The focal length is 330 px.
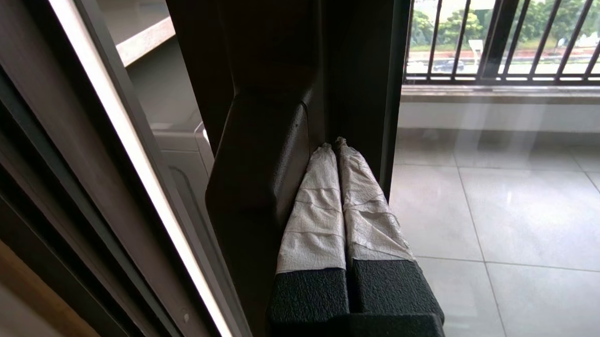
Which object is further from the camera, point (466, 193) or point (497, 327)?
point (466, 193)

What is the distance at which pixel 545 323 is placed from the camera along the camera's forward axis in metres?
1.180

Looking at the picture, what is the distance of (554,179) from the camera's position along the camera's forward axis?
1769 mm

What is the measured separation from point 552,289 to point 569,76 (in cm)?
145.3

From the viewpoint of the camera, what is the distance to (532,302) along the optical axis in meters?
1.244

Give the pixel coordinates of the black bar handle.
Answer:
(259,179)

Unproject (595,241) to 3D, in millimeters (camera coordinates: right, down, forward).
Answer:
(1340, 332, 1448)

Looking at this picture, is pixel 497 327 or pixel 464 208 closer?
pixel 497 327

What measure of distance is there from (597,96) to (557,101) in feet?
0.661

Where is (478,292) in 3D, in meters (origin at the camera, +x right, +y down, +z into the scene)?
(0.720, 0.501, 1.296)

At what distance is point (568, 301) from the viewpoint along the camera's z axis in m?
1.237

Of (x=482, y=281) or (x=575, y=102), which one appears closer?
(x=482, y=281)

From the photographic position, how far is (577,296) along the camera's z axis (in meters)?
1.251

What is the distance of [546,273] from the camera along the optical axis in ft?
4.395

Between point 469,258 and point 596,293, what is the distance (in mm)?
460

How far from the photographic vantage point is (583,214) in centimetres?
157.7

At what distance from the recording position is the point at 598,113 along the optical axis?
1.937 meters

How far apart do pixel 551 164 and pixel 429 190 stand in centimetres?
75.5
